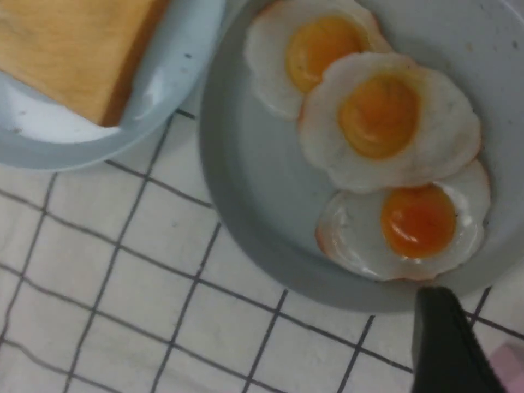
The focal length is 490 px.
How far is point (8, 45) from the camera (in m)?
0.265
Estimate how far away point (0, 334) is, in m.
0.291
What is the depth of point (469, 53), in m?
0.251
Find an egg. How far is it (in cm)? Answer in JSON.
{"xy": [399, 233], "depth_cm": 25.0}
